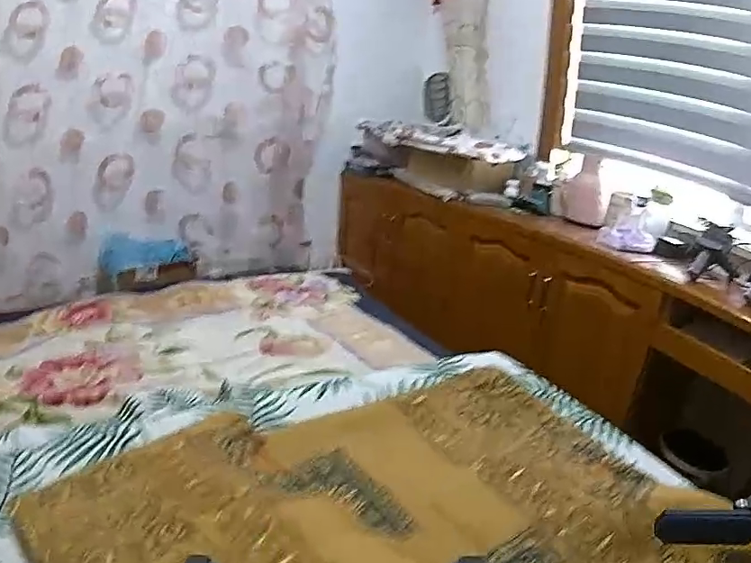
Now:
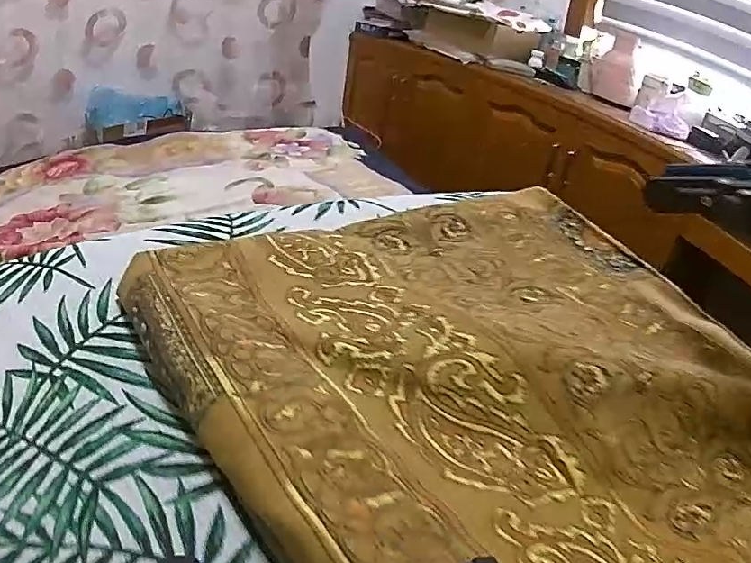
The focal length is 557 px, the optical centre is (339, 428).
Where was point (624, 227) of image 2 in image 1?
[598, 346]
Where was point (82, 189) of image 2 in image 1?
[104, 337]
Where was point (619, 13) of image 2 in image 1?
[585, 131]
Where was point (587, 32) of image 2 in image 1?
[557, 155]
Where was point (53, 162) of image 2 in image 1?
[75, 308]
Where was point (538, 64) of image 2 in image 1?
[513, 193]
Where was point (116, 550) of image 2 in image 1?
out of view
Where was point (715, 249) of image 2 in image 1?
[682, 355]
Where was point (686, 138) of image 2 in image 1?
[652, 250]
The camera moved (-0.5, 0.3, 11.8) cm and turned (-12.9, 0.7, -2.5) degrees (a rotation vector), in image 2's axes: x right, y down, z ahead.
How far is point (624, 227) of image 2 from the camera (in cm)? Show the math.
Match in image 1: (598, 346)
Lens distortion: too large to triangulate
Depth by eye ≈ 118.3 cm
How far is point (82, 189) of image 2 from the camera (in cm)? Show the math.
Match in image 1: (104, 337)
Lens distortion: too large to triangulate
Depth by eye ≈ 98.3 cm
